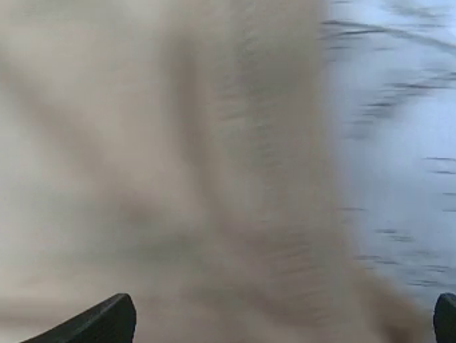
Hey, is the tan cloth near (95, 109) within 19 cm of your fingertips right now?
yes

